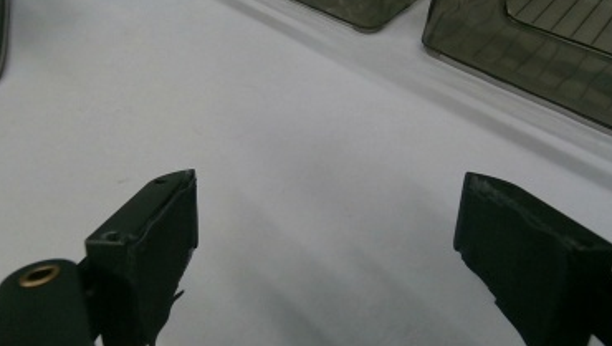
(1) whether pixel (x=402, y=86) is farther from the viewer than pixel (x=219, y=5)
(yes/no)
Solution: no
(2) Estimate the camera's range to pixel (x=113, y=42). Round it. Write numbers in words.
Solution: twenty-two centimetres
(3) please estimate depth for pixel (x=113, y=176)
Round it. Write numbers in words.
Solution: sixteen centimetres
